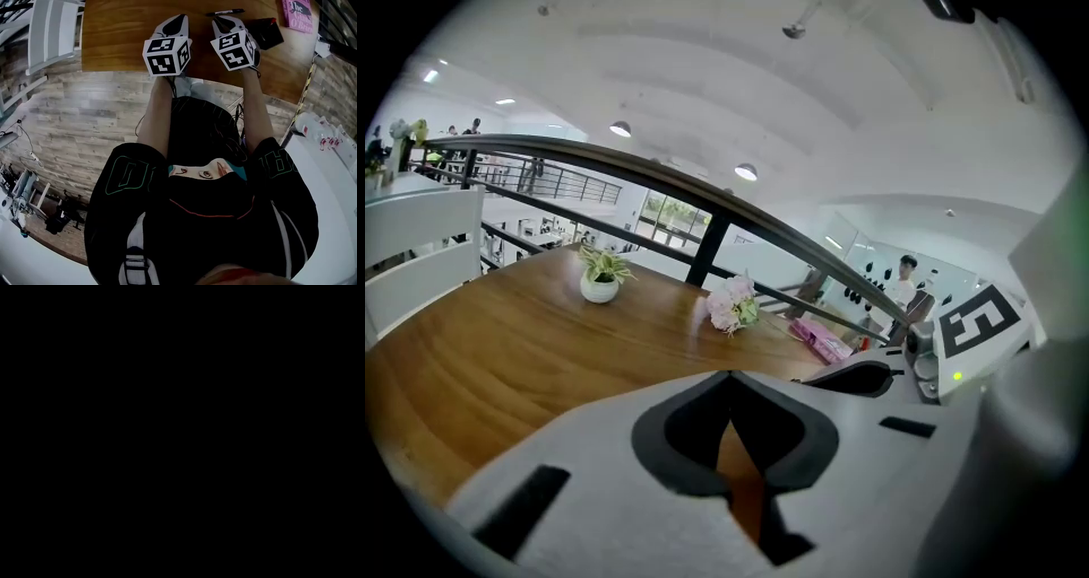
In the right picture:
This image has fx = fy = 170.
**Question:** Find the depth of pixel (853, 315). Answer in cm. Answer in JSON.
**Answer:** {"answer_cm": 302}

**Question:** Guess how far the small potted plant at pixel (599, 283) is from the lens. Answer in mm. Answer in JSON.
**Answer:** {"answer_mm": 222}

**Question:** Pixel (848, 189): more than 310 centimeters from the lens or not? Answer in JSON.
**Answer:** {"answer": false}

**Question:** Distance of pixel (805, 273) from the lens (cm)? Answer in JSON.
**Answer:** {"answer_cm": 237}

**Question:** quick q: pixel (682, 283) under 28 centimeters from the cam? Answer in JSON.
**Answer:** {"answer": false}

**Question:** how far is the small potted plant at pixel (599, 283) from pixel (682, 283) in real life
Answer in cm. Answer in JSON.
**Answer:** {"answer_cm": 27}

